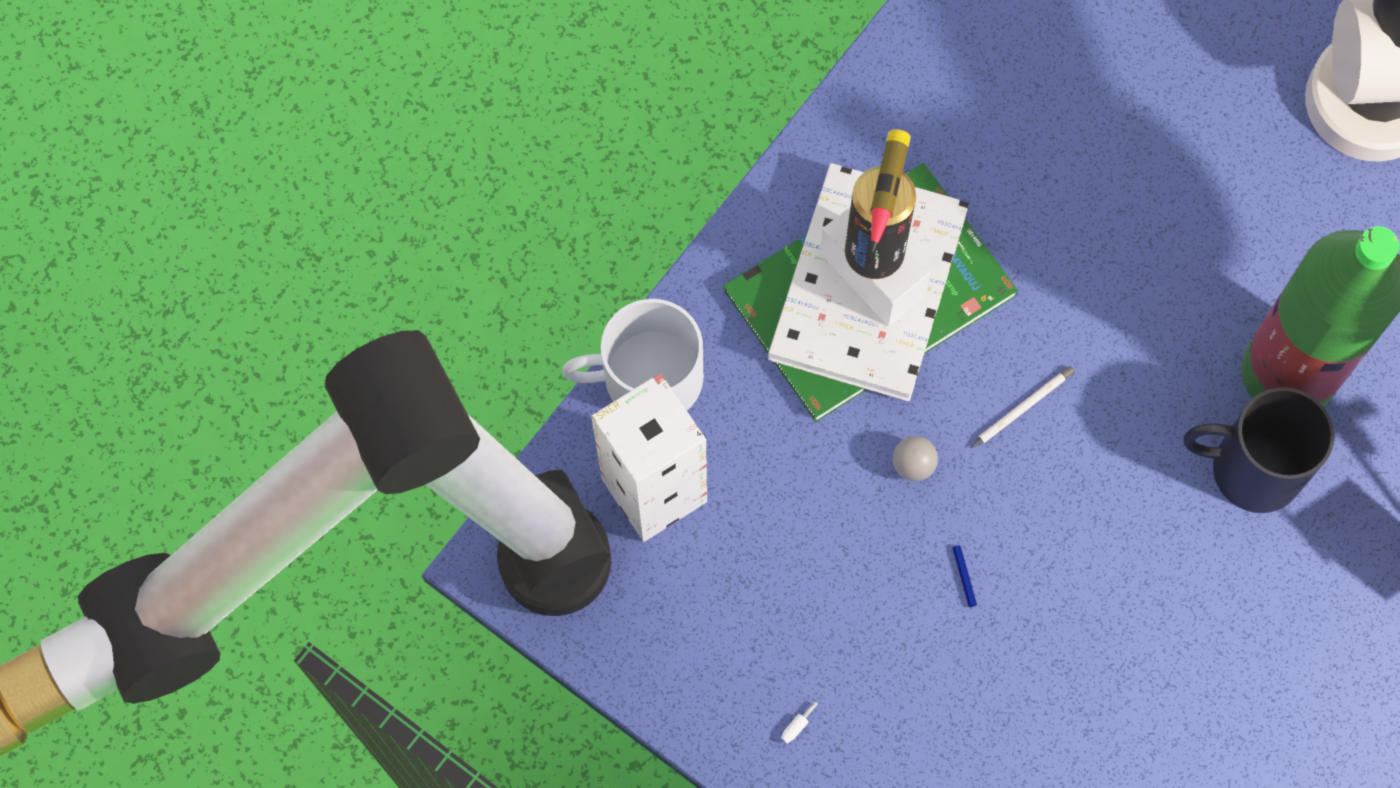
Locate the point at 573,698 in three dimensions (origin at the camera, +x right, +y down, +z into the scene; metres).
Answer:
(-0.156, 0.374, 2.951)

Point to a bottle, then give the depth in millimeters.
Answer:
[1327, 315], 1934 millimeters

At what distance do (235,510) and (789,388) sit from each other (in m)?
0.67

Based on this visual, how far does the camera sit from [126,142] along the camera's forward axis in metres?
3.19

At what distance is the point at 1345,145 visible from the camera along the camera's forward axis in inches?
87.25

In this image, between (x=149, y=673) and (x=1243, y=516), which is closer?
(x=149, y=673)

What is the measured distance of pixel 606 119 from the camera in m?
3.19

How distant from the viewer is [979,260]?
7.184 feet

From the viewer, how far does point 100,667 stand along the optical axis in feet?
5.56

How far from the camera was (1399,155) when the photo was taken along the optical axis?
7.298 ft

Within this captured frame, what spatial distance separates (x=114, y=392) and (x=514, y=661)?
629 millimetres

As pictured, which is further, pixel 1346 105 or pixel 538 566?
pixel 1346 105

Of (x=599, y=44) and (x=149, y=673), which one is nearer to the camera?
(x=149, y=673)

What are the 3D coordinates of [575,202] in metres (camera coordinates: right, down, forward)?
(-0.164, -0.252, 3.155)

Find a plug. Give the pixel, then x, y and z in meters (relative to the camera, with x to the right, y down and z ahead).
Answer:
[797, 724], at (0.084, 0.284, 2.063)

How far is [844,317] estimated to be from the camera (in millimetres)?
2153

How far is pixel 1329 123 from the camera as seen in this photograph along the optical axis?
7.250 feet

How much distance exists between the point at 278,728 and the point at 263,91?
859 millimetres

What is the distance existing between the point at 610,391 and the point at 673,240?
101.2 cm
